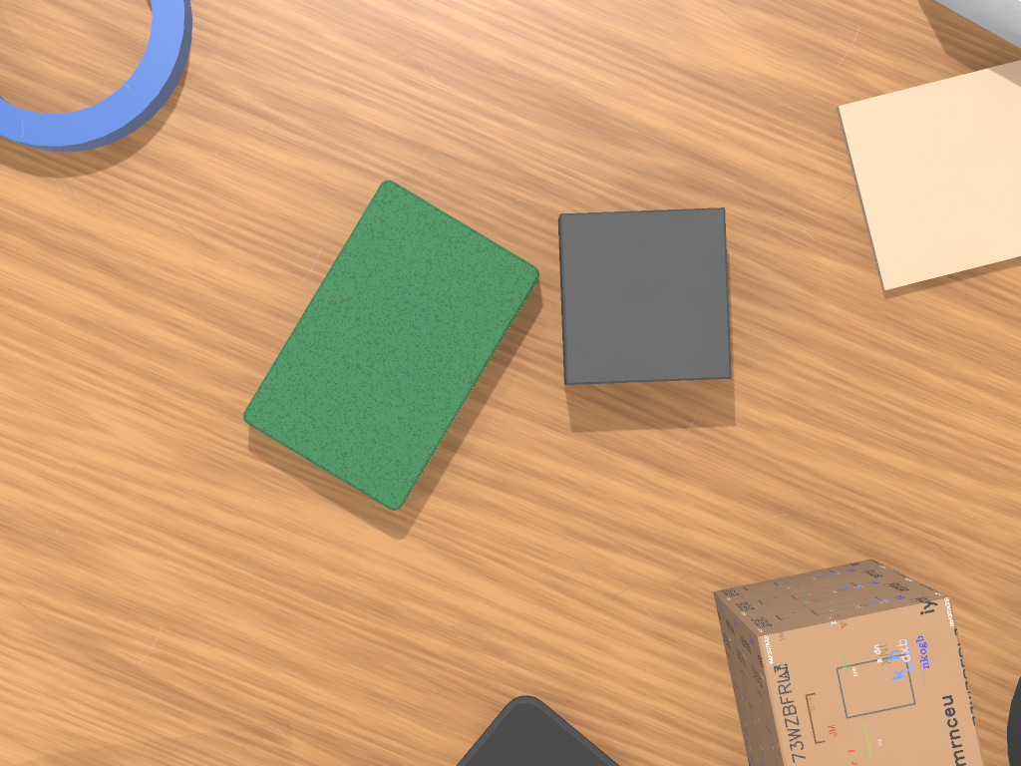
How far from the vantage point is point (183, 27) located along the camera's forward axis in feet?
3.109

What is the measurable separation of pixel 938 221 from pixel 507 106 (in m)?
0.175

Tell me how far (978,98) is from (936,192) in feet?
0.132

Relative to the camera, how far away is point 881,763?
796mm

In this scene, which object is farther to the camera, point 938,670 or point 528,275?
point 528,275

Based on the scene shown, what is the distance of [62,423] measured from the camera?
0.971 m

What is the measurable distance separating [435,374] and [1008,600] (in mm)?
243

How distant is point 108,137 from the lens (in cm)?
95.4

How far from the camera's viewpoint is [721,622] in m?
0.960

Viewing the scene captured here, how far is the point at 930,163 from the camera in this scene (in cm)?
96.4

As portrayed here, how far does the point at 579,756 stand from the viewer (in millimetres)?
963

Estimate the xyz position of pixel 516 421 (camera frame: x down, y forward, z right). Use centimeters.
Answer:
(1.5, 97.1, 0.3)

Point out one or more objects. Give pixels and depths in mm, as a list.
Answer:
- sponge (391, 345): 946 mm

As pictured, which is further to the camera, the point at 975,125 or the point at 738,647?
the point at 975,125

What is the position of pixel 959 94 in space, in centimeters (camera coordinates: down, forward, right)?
(-11.3, 96.4, 17.5)

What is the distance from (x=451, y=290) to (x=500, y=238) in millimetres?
38

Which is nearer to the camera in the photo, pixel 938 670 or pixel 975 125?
pixel 938 670

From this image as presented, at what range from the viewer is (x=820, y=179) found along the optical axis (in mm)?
971
